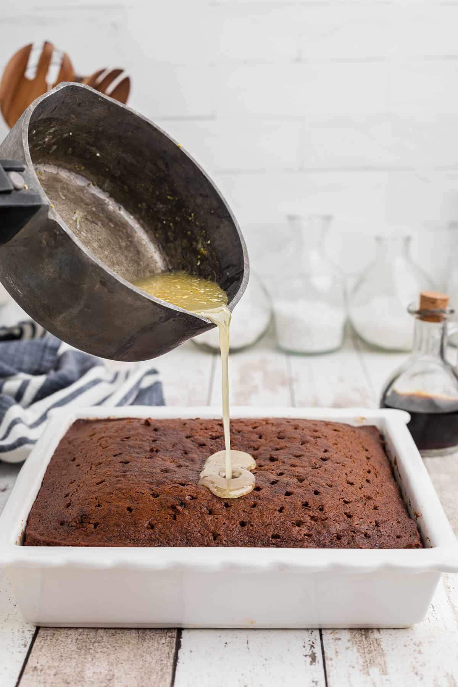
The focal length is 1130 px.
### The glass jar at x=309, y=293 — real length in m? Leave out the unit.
0.18

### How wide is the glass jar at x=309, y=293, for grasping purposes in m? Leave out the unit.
0.09

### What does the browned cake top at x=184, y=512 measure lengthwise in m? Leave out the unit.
0.29

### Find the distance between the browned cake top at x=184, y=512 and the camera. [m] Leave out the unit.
0.89

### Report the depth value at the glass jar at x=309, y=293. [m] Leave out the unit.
1.44

